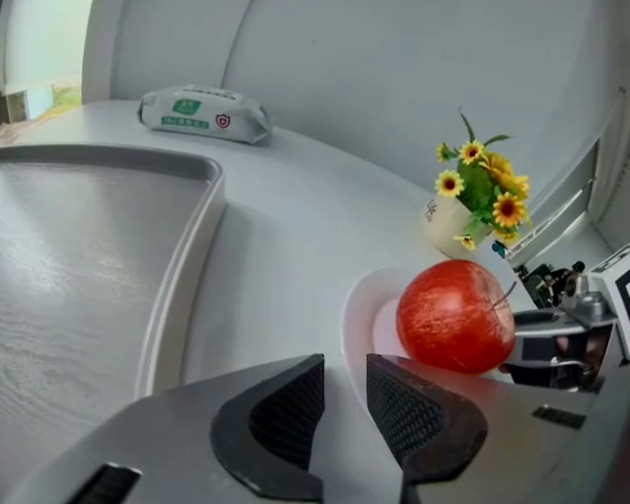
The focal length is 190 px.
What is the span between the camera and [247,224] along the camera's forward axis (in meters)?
0.157

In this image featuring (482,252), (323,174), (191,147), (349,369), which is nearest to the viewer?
(349,369)

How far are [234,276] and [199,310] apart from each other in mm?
31

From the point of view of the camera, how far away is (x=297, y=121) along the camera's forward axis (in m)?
0.461

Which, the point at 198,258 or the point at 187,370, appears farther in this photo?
the point at 198,258

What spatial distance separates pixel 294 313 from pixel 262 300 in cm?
2.2

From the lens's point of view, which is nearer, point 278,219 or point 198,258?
point 198,258

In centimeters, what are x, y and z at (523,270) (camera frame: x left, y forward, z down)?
(-358.9, 225.7, 26.4)

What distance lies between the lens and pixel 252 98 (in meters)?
0.399

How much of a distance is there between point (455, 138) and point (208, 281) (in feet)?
2.452

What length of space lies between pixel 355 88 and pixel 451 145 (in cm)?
35.4

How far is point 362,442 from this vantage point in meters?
0.076

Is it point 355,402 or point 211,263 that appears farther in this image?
point 211,263

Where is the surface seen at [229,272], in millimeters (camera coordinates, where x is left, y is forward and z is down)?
(56, 123, 13)

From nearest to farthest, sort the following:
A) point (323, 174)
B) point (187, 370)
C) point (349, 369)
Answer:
point (187, 370) < point (349, 369) < point (323, 174)

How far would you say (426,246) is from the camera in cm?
25.6

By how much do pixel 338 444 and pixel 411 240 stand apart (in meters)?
0.243

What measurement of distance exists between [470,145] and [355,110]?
14.19 inches

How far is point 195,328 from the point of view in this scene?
92 millimetres

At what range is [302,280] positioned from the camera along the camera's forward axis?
14.0 cm

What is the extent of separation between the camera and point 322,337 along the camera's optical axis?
0.114 m

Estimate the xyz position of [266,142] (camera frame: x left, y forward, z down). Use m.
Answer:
(0.081, 0.294, -0.176)

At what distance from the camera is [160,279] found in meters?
0.092
